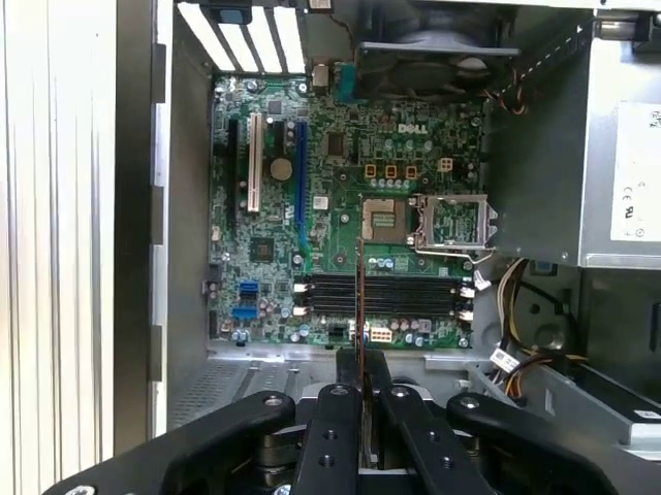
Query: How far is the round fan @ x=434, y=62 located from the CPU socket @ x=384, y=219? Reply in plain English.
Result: Around 6.0 inches.
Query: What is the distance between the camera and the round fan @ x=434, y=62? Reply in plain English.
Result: Around 9.9 inches.
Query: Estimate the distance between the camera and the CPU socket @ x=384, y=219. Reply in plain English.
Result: About 14.8 inches.
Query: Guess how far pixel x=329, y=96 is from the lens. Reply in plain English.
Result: Maybe 14.5 inches.
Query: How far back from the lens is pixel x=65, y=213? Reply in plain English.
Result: The camera is 15.1 inches from pixel x=65, y=213.
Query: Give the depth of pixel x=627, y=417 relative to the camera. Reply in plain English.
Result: Close to 9.8 inches.
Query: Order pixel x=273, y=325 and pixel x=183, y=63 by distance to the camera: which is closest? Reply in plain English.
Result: Going with pixel x=183, y=63.
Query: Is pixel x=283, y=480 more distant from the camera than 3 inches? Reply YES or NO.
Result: YES
